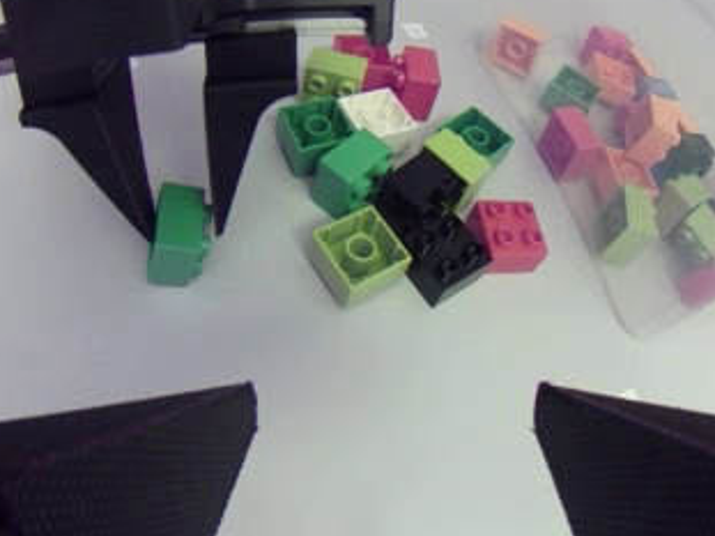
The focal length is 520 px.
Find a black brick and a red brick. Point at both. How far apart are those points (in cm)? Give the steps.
Black brick: at (435, 221), depth ~ 24.0 cm
Red brick: at (509, 238), depth ~ 24.8 cm
Gap across the image ~ 3.7 cm
Depth gap = 24.8 - 24.0 = 0.8 cm
Distance = sqrt(gap across the image**2 + depth gap**2) = sqrt(3.7**2 + 0.8**2) = 3.8 cm
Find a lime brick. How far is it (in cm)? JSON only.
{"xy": [357, 251], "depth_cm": 23.0}
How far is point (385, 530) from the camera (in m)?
0.186
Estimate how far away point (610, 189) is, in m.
0.257
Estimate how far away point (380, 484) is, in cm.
19.5
